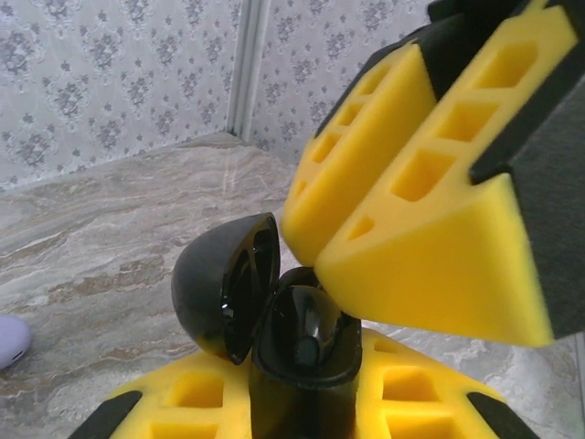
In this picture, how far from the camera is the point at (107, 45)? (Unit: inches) The camera is 20.7 inches from the point at (107, 45).
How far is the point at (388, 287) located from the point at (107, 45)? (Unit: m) Somewhere around 0.611 metres.
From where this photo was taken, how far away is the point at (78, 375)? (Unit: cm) The point at (78, 375) sits about 30.0 centimetres away.
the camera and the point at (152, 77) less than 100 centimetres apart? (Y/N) Y
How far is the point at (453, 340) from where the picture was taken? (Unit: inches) The point at (453, 340) sits about 16.9 inches away.
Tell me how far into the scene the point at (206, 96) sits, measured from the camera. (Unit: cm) I'd say 74.1 centimetres.
